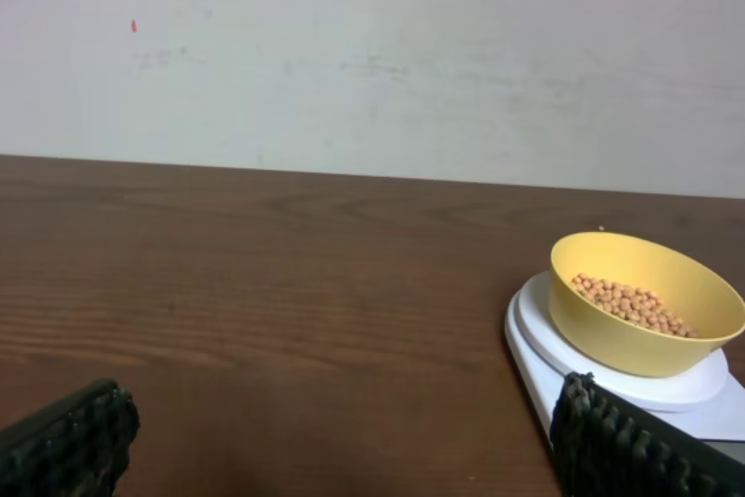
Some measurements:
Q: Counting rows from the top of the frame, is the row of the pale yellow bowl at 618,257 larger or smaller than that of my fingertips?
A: The row number is smaller for the pale yellow bowl at 618,257.
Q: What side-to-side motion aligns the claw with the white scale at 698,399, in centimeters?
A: Close to 21.7 centimeters right.
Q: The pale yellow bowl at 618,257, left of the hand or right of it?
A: Easy: right.
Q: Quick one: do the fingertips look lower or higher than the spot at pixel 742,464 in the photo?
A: In the photo, the fingertips appear higher than the spot at pixel 742,464.
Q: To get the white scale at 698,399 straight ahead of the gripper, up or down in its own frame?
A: In the gripper frame, the vertical direction toward the white scale at 698,399 is down.
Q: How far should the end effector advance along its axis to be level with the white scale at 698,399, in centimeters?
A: That'd be 13.5 centimeters.
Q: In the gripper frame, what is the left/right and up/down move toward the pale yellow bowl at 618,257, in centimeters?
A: Move the gripper 21.3 centimeters right and 8.7 centimeters down.
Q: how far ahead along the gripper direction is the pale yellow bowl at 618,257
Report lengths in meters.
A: Approx. 0.240 meters.
